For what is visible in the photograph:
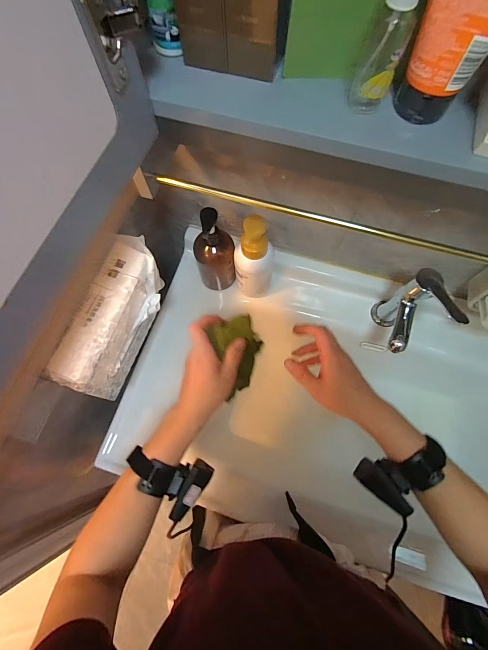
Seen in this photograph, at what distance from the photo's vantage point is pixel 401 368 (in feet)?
2.223

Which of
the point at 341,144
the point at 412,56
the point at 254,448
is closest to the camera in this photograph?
the point at 412,56

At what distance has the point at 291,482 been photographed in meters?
0.662

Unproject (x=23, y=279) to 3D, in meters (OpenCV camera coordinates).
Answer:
(-0.164, -0.034, 0.233)

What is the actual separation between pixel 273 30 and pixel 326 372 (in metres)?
0.348

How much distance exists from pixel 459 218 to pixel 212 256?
1.297ft

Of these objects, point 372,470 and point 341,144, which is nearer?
point 341,144

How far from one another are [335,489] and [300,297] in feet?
1.299

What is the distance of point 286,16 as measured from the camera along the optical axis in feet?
0.848

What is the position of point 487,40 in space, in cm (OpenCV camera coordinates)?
(18.0, -21.1, 23.1)

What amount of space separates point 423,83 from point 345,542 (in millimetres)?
672

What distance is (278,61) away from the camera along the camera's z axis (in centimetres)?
29.4

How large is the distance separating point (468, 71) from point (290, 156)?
0.793 feet

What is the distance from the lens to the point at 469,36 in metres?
0.231

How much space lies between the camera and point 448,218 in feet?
1.578

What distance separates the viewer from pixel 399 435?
36.1cm

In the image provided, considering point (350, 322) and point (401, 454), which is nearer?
point (401, 454)

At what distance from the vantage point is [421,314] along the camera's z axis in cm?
63.4

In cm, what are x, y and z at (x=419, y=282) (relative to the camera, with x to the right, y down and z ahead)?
(27.4, -6.7, 48.8)

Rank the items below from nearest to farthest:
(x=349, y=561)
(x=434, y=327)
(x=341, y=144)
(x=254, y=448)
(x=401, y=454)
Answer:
(x=341, y=144), (x=401, y=454), (x=349, y=561), (x=434, y=327), (x=254, y=448)

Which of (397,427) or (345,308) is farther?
(345,308)

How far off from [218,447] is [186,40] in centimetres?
66.3

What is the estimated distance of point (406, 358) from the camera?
671mm
